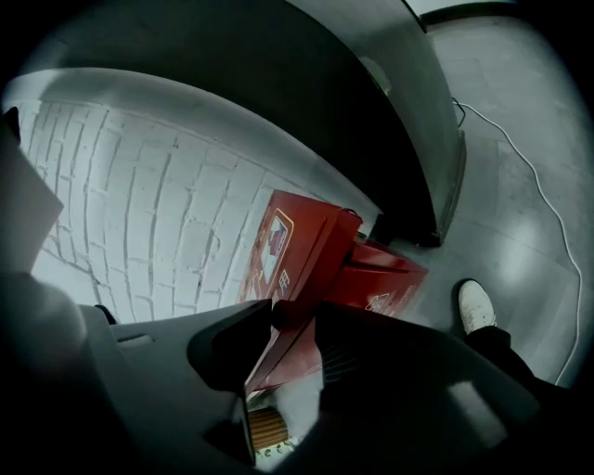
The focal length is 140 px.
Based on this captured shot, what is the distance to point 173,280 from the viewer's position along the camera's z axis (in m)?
0.269

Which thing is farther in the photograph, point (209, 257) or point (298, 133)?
point (209, 257)

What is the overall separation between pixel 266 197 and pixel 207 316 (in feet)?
0.929

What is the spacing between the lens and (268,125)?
233 mm

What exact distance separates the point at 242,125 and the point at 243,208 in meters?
0.168

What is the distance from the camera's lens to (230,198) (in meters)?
0.272

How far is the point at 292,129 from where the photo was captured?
0.223 meters

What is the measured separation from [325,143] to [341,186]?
150 mm

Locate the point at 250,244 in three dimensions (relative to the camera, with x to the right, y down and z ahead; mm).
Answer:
(-117, 22, 332)

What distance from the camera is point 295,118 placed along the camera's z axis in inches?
7.47

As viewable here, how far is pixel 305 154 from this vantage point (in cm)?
28.9

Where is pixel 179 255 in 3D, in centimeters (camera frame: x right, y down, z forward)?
(-26.7, 4.5, 26.0)

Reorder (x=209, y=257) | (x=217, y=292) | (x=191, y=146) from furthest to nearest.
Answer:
(x=217, y=292)
(x=209, y=257)
(x=191, y=146)

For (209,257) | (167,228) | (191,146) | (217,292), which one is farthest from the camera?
(217,292)

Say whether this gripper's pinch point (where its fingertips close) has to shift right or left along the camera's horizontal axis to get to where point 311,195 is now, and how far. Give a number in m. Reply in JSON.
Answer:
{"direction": "right", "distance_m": 0.041}

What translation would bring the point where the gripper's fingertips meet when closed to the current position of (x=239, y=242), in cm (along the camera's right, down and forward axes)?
(-13.0, -3.6, 21.2)

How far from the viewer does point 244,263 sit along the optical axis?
343mm

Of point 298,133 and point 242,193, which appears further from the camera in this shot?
point 242,193

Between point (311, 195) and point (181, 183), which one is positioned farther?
point (311, 195)

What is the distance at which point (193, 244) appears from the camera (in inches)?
10.56

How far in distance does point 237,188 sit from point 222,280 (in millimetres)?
235

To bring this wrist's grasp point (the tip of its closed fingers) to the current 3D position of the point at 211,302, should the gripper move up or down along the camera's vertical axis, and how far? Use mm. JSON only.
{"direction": "down", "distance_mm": 139}

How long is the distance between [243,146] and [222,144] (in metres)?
0.041

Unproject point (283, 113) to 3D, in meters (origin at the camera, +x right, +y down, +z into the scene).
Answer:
(-0.024, -0.199, 0.186)

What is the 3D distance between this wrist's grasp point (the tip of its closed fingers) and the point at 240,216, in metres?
0.244

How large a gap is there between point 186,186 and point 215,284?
24.6cm

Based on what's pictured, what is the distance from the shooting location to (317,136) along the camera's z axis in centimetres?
22.1
